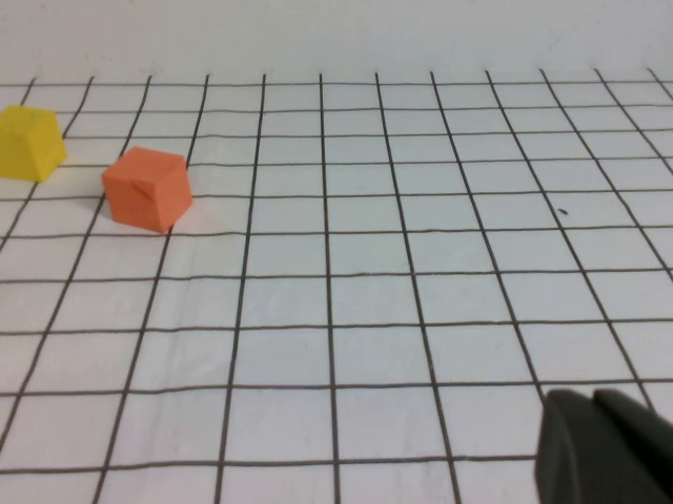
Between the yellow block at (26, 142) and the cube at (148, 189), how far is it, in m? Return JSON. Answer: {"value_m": 0.085}
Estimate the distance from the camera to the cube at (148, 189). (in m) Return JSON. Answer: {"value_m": 0.317}
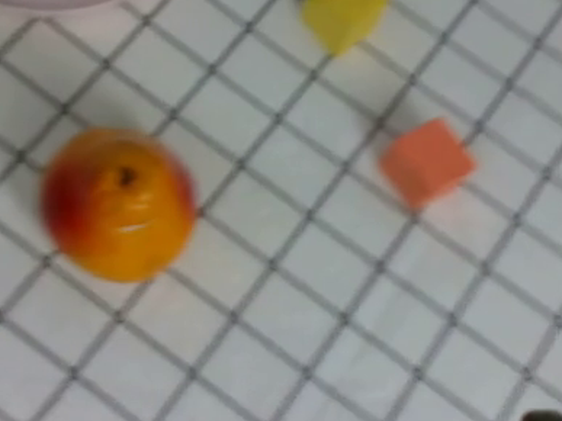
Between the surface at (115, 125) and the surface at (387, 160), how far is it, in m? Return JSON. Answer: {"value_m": 0.149}
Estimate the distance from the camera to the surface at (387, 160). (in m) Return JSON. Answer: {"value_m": 0.483}
